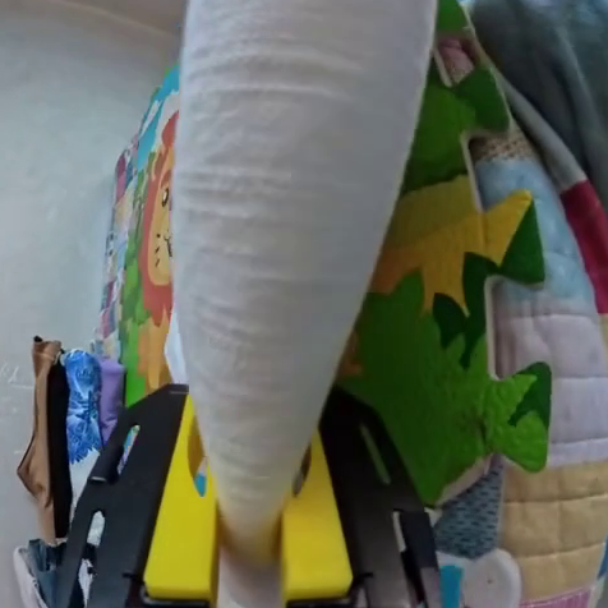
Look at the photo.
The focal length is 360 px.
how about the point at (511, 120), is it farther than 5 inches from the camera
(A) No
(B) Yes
(B) Yes
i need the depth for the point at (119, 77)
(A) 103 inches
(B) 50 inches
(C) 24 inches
(B) 50 inches
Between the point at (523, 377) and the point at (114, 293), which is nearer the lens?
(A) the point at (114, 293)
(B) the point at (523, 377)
(B) the point at (523, 377)
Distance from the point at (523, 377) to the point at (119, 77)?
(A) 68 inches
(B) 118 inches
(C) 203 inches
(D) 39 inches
(A) 68 inches
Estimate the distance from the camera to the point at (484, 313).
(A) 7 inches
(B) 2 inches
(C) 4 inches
(A) 7 inches
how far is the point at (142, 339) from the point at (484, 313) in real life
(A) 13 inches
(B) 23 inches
(B) 23 inches
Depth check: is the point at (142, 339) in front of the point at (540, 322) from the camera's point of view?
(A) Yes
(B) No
(B) No
